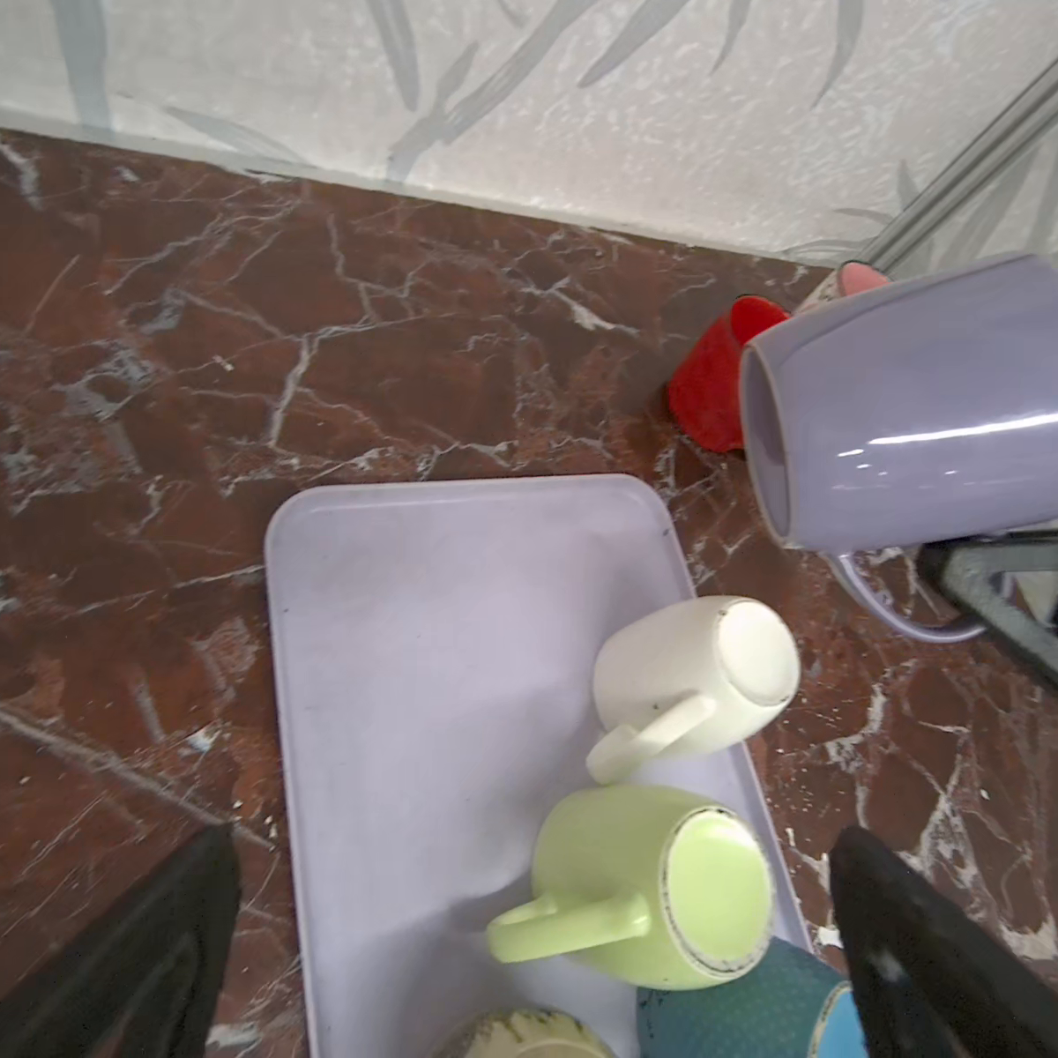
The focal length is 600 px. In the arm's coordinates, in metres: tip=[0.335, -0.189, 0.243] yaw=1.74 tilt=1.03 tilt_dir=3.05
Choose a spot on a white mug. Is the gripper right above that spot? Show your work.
White mug: at (699, 670)
Where the gripper would land: (342, 878)
Error right in the picture ≈ 0.145 m
Error up in the picture ≈ 0.082 m
Picture right, in the arm's axes = (cos(yaw), sin(yaw)) = (cos(1.74), sin(1.74)) = (-0.168, 0.986)
Picture up, in the arm's axes = (-sin(yaw), cos(yaw)) = (-0.986, -0.168)
Move = error right × picture right + error up × picture up = 0.145 × (-0.168, 0.986) + 0.082 × (-0.986, -0.168) = (-0.105, 0.129) m
Goal = tip + move = (0.335, -0.189) + (-0.105, 0.129) = (0.230, -0.060) m
Length of the move = √((-0.105)² + 0.129²) = 0.166 m
Lined up (within 0.02 m)? 0.166 ≥ 0.02, so no
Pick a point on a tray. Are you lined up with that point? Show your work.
Tray: at (452, 597)
Where the gripper would land: (342, 878)
Error right in the picture ≈ 0.043 m
Error up in the picture ≈ 0.137 m
Picture right, in the arm's axes = (cos(yaw), sin(yaw)) = (cos(1.74), sin(1.74)) = (-0.168, 0.986)
Picture up, in the arm's axes = (-sin(yaw), cos(yaw)) = (-0.986, -0.168)
Move = error right × picture right + error up × picture up = 0.043 × (-0.168, 0.986) + 0.137 × (-0.986, -0.168) = (-0.142, 0.019) m
Goal = tip + move = (0.335, -0.189) + (-0.142, 0.019) = (0.193, -0.170) m
Length of the move = √((-0.142)² + 0.019²) = 0.143 m
Lined up (within 0.02 m)? 0.143 ≥ 0.02, so no
